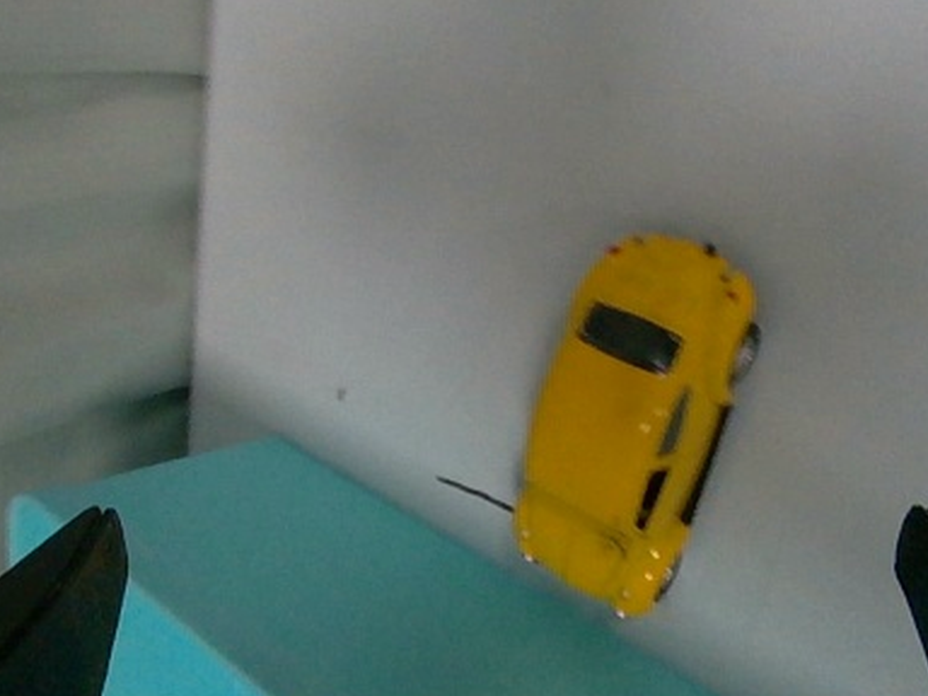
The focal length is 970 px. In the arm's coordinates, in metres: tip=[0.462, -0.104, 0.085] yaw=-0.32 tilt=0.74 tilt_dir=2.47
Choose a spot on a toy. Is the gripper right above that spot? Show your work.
Toy: pixel (634, 419)
Where the gripper would land: (910, 256)
Offset right in the picture ~ -0.047 m
Offset up in the picture ~ -0.043 m
Picture right, in the arm's axes = (cos(yaw), sin(yaw)) = (cos(-0.32), sin(-0.32)) = (0.949, -0.315)
Picture up, in the arm's axes = (-sin(yaw), cos(yaw)) = (0.315, 0.949)
Move = offset right * picture right + offset up * picture up = -0.047 * (0.949, -0.315) + (-0.043) * (0.315, 0.949) = (-0.058, -0.026) m
Target = tip + move = (0.462, -0.104) + (-0.058, -0.026) = (0.404, -0.130) m
Length of the move = sqrt((-0.058)**2 + (-0.026)**2) = 0.064 m
Lined up (within 0.02 m)? 0.064 >= 0.02, so no
